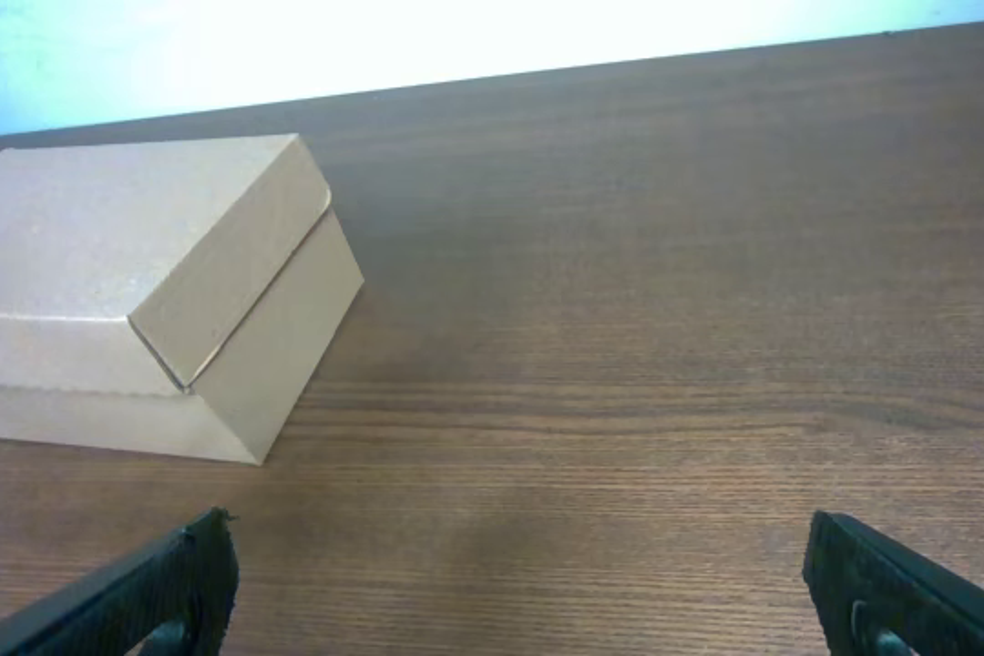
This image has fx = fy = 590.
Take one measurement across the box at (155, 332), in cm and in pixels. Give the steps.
Physical size ~ 15.9 cm
Opposite edges: (155, 143), (155, 451)
Apparent size = 451 - 143 = 308 px
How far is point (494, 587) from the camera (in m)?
0.22
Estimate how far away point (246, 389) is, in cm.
26.9
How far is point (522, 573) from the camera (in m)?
0.23
